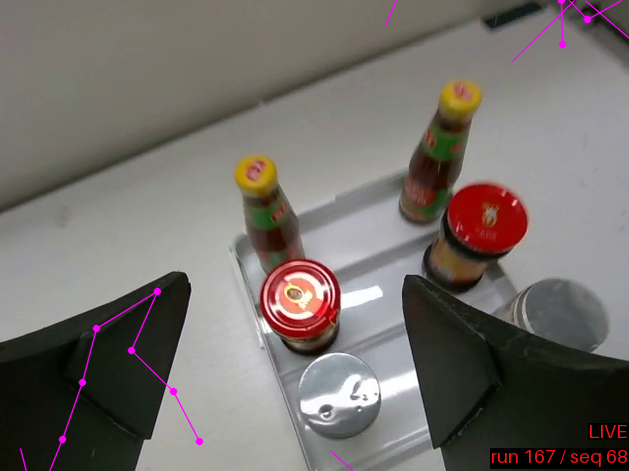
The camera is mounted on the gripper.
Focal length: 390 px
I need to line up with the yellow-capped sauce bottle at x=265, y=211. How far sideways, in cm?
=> left 3.1
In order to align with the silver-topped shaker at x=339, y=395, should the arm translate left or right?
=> right
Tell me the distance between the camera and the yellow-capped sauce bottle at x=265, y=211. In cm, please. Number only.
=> 32.8
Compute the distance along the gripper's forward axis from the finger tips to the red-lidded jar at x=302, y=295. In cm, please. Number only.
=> 8.1
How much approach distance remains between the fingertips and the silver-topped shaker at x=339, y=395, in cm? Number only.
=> 0.6
